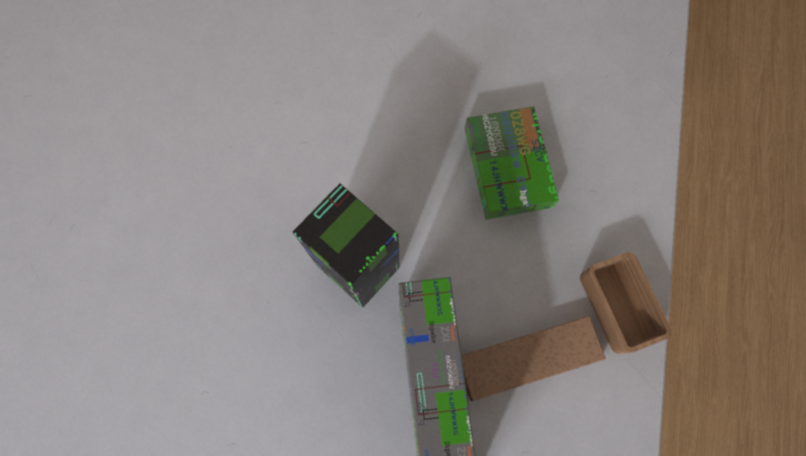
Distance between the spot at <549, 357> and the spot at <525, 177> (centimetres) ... 13.6
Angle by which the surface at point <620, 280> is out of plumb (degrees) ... 90
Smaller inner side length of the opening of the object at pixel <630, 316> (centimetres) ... 3.1
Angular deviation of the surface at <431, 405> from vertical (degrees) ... 90
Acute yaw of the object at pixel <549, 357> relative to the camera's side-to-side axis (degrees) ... 17
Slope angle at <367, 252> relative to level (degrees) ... 0
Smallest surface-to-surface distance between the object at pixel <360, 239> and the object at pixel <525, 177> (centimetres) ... 7.8
